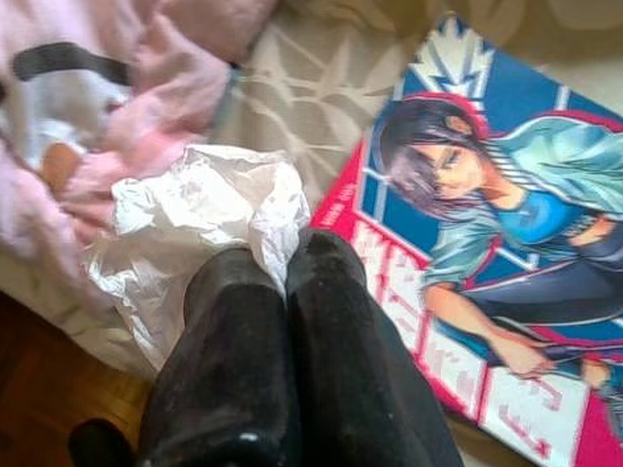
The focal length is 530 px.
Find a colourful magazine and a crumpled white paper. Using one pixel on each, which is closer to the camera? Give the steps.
Colourful magazine: at (529, 293), depth ≈ 23.4 cm
Crumpled white paper: at (193, 206), depth ≈ 9.8 cm
Compare the depths: 9.8 < 23.4
Closer: crumpled white paper
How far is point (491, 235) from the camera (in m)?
0.236
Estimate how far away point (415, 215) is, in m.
0.240
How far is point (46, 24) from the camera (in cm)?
22.3
